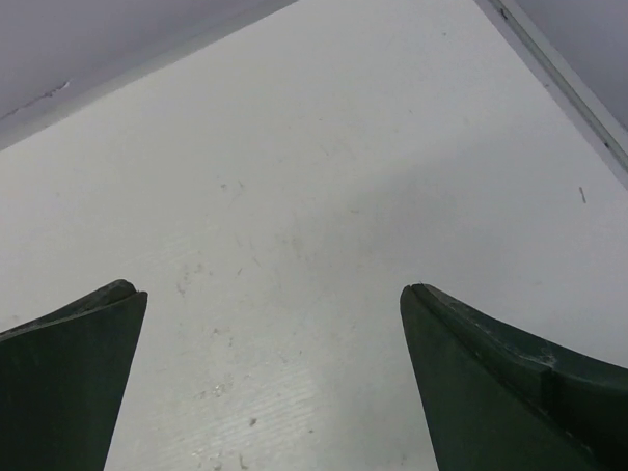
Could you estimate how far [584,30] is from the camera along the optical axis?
36.3cm

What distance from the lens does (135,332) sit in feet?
0.455

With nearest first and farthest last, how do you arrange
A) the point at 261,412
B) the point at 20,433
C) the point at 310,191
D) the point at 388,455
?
the point at 20,433, the point at 388,455, the point at 261,412, the point at 310,191

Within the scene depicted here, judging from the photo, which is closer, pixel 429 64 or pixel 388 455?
pixel 388 455

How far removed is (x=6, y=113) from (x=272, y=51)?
31.2 cm

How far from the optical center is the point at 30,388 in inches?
3.09

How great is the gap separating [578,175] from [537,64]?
10.8cm

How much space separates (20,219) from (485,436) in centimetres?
48.0

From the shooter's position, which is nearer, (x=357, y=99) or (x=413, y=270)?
(x=413, y=270)

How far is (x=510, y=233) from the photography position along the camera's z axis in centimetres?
33.9

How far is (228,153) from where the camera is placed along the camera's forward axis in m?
0.413

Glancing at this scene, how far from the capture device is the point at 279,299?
35.5 cm

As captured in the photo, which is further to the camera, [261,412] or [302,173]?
[302,173]

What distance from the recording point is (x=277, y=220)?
379mm

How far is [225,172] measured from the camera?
406 millimetres

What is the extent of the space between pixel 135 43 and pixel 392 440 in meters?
0.450

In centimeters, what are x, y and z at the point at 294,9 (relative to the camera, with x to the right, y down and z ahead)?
(-2.1, -23.2, 45.9)

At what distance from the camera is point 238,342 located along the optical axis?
348 millimetres

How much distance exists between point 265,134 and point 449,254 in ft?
0.635

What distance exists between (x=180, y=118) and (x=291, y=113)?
0.375ft

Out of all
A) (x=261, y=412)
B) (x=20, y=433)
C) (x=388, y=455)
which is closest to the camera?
(x=20, y=433)

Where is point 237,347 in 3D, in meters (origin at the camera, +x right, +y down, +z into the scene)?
(-0.060, 0.087, 0.347)

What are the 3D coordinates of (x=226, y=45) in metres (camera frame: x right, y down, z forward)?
(-0.091, -0.198, 0.461)
